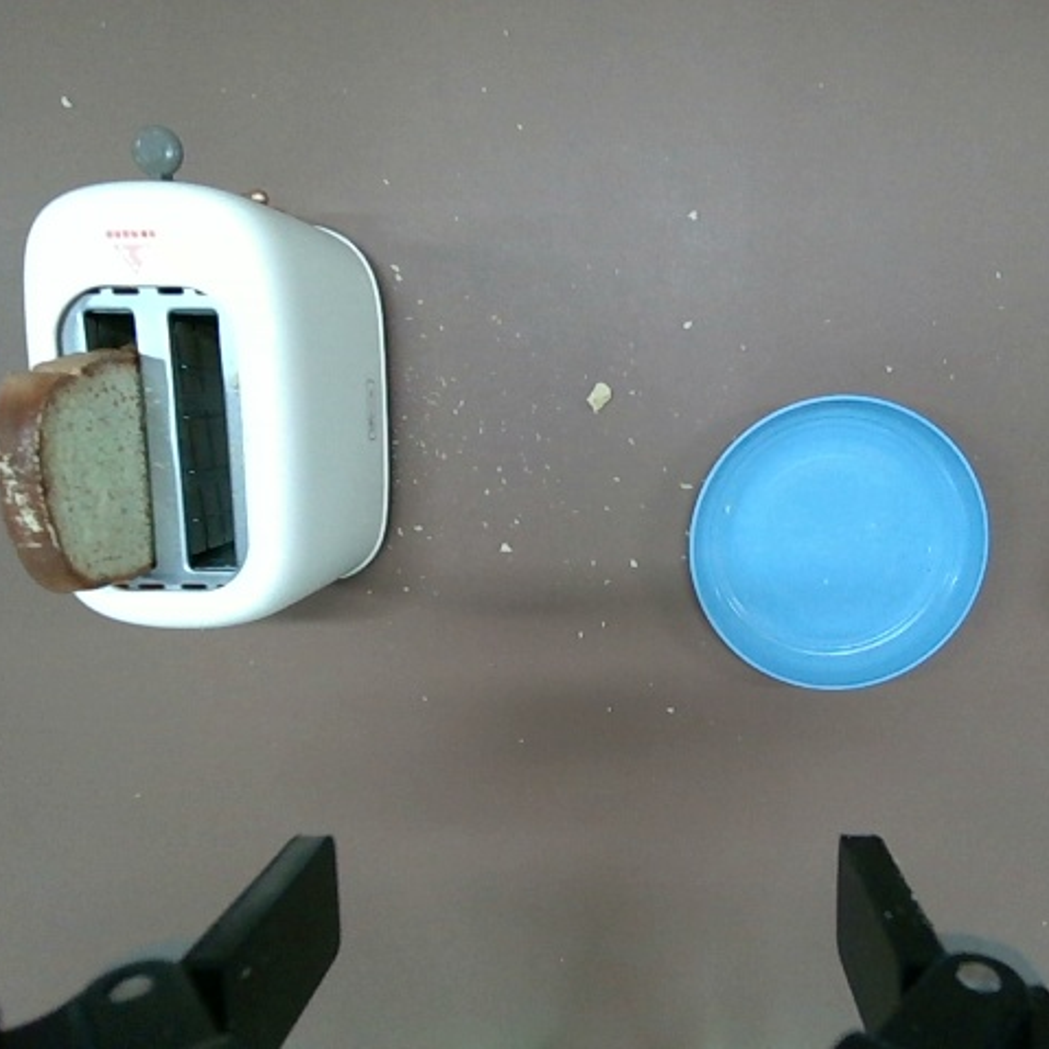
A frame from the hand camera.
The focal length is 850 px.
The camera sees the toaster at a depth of 407 millimeters.
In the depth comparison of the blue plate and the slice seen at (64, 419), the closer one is the slice.
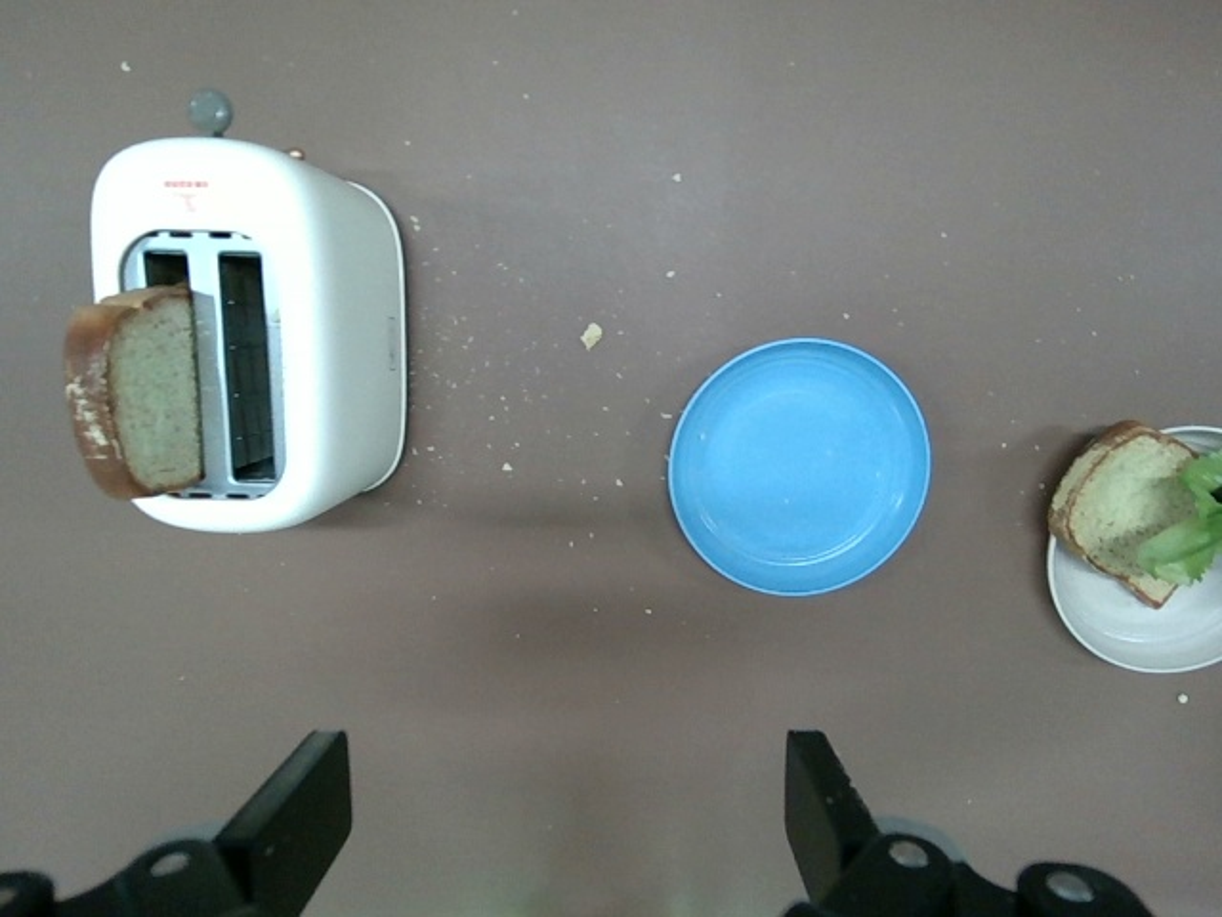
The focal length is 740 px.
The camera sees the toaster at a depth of 401 millimeters.
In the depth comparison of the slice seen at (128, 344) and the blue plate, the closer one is the slice.
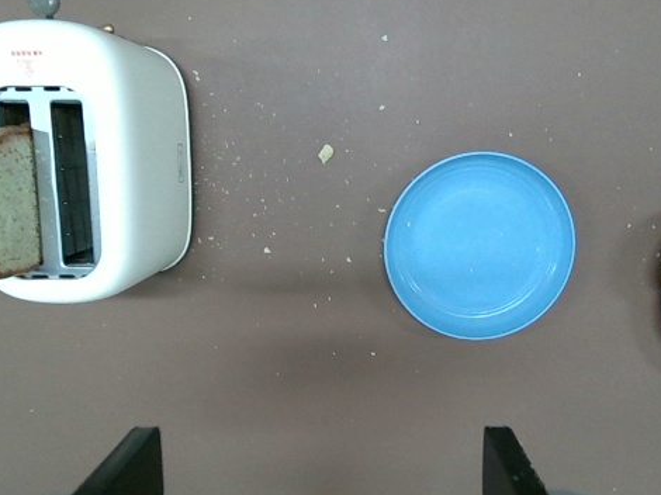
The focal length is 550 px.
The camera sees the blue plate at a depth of 580 millimeters.
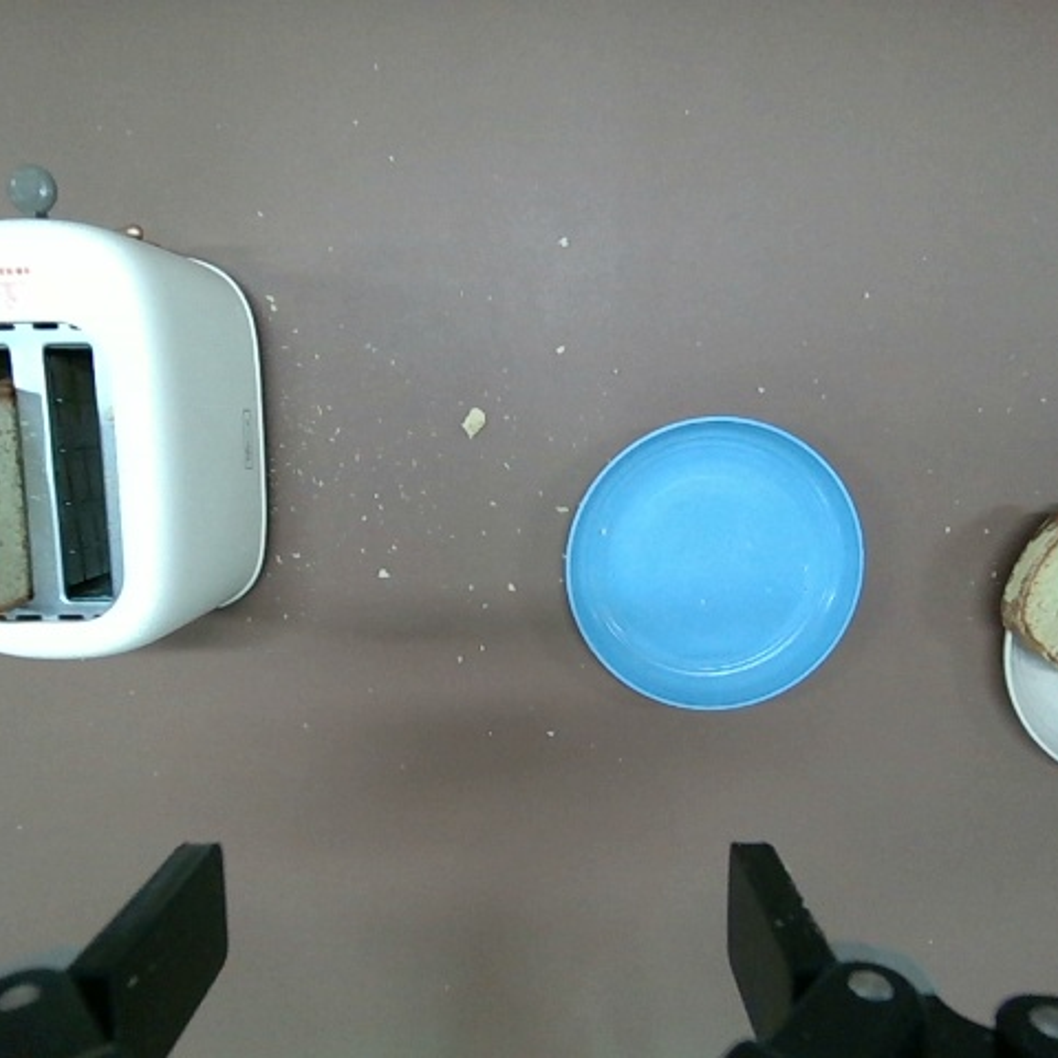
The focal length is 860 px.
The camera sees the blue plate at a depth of 584 millimeters.
